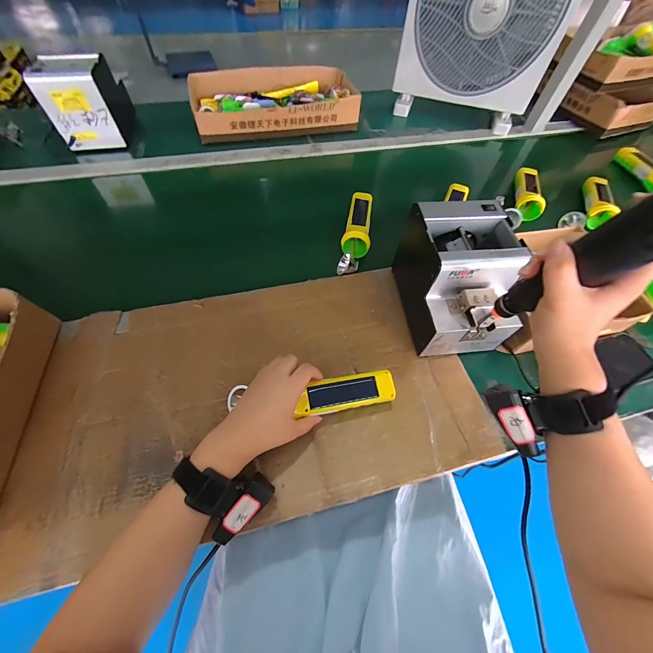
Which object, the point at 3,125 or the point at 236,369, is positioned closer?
the point at 236,369

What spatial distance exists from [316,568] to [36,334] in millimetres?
492

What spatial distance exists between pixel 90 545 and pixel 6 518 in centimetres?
10.4

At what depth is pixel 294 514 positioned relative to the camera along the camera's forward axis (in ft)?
1.112

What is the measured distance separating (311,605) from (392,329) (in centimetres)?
37.9

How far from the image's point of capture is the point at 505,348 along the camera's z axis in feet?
1.516

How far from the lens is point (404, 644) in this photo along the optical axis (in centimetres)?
33.0

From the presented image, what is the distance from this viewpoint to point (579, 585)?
251mm

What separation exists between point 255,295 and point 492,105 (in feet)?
2.806

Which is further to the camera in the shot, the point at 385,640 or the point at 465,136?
the point at 465,136

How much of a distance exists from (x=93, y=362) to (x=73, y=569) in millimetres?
241

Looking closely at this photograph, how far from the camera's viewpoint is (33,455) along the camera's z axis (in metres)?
0.363

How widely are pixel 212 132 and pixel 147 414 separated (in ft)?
2.237

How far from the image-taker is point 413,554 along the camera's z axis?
410 mm

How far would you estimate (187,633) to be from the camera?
0.396 m

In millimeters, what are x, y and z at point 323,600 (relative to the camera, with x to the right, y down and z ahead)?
(-4, 340, 364)

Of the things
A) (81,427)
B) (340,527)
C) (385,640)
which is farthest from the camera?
(340,527)

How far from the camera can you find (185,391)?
406mm

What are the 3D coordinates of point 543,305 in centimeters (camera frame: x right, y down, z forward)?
(19.0, -1.8, 25.6)

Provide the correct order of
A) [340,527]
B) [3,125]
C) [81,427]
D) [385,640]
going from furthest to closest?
[3,125]
[340,527]
[81,427]
[385,640]

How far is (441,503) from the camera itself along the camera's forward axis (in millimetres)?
463

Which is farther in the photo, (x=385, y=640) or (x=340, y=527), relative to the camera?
(x=340, y=527)

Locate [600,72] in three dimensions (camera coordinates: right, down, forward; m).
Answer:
(0.693, -0.644, 0.743)
